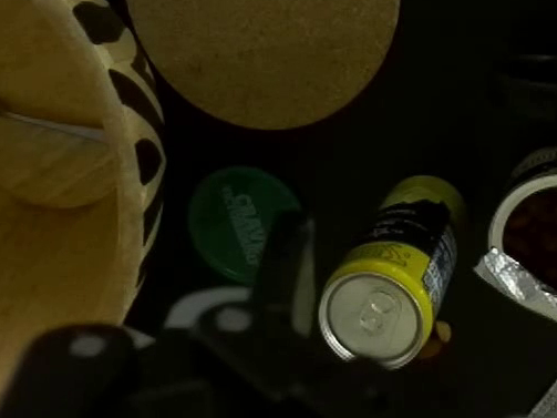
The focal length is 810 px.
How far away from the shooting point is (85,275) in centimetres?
54.6

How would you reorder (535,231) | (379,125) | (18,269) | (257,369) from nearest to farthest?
(257,369) → (535,231) → (379,125) → (18,269)

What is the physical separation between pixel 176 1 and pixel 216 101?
0.228ft

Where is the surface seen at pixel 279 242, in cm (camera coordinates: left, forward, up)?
(-0.1, 14.5, -0.6)

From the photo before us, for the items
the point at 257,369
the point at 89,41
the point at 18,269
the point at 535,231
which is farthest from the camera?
the point at 18,269

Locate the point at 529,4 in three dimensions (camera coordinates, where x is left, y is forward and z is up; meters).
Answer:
(-0.148, 0.458, 0.120)

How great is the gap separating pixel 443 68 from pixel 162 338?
15.76 inches

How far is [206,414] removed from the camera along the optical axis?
0.118 metres

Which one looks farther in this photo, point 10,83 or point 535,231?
point 10,83

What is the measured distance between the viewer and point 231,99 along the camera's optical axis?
0.544m

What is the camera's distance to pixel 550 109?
390 millimetres

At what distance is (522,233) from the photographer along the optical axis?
45.2cm

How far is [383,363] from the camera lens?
1.343ft

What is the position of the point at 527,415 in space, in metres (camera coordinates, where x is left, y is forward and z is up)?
(-0.173, 0.557, -0.143)

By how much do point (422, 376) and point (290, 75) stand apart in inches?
9.15

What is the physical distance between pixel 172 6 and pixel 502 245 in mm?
261

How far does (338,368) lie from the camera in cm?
9.8

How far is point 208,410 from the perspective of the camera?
0.118 metres

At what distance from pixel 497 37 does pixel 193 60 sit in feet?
0.658

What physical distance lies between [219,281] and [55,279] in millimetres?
114

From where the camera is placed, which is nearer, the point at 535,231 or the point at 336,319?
the point at 336,319

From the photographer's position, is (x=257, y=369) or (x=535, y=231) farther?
(x=535, y=231)

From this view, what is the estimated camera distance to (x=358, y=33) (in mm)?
496
